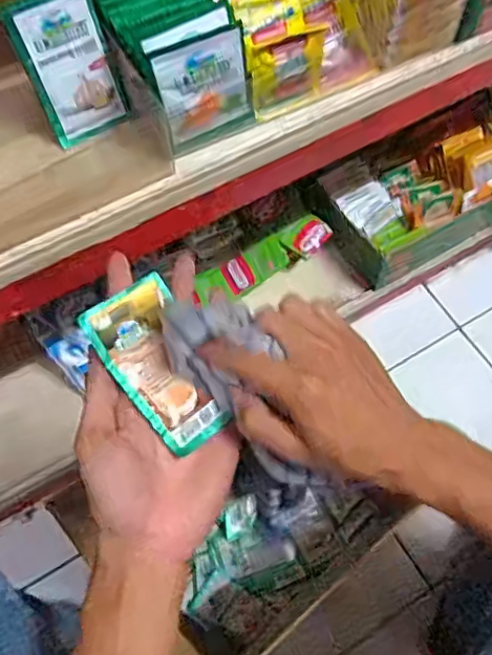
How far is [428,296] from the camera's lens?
3.342ft

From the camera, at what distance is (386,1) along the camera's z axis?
0.511 metres

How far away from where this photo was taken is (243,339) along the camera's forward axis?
0.364 m

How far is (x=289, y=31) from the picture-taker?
515 millimetres

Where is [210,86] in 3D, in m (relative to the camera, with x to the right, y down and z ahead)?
(-0.026, -0.188, 0.484)

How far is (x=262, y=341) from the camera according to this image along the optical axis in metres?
0.368

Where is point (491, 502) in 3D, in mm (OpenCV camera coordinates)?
(153, 109, 358)

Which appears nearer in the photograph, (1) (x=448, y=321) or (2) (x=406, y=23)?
(2) (x=406, y=23)

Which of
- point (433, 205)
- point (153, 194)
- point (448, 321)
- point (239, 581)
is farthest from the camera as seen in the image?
point (448, 321)

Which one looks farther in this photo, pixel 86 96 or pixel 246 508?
pixel 246 508

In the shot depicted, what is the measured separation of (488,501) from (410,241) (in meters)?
0.576

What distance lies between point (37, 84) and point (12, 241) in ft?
0.411

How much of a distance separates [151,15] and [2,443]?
2.098ft

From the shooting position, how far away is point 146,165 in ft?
1.732

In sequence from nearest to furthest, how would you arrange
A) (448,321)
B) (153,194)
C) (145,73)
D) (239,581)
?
(145,73) < (153,194) < (239,581) < (448,321)

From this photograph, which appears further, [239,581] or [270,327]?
[239,581]

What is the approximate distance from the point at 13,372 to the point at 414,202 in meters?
0.641

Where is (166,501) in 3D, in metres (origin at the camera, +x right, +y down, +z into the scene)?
(-0.047, 0.105, 0.361)

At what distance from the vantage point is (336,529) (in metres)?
0.804

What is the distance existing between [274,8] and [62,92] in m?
0.188

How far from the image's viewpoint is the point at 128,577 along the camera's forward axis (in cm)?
34.5

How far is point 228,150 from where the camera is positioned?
0.520 m

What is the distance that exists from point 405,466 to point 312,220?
60.8 centimetres
